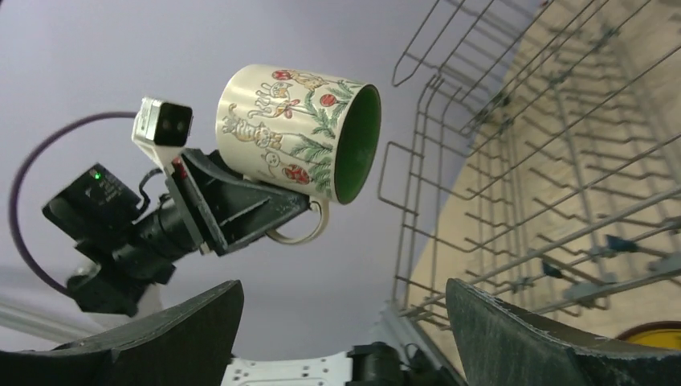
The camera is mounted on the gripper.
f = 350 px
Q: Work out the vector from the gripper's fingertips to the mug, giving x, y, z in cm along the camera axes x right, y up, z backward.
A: -3.2, 9.4, -10.7
